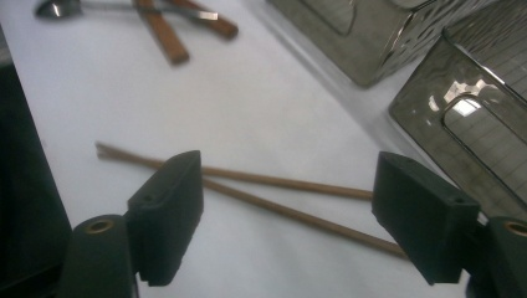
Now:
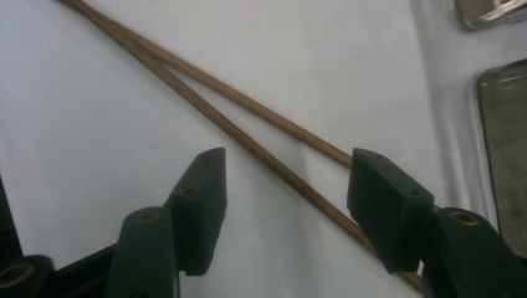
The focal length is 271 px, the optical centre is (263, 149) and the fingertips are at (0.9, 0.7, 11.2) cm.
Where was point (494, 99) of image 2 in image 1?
[406, 118]
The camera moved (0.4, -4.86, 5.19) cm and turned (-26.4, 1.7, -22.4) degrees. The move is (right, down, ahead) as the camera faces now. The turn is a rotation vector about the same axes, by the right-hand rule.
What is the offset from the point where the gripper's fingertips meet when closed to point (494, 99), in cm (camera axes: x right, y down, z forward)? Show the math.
Match in image 1: (406, 118)
Lens distortion: small
With the camera's turn undone = (406, 118) rotated by (26.4, -1.7, 22.4) degrees = (439, 47)
Parallax in x = 439 - 494 = -55 px
Pixels from centre = 439 - 263 = 176 px
Depth = (focal length × move right - pixels from centre × move ahead) / parallax = (271 × 0.4 - 176 × 5.19) / (-55) = (108.4 - 913.44) / (-55) = -805.04 / (-55) = 14.6 cm
Right of the camera ≈ 12.6 cm
Down from the camera ≈ -2.7 cm
Offset = (right, down, depth) - fingertips = (12.6, -2.7, 14.6) - (0.9, 0.7, 11.2) = (11.7, -3.4, 3.4) cm
Between the fingers? no
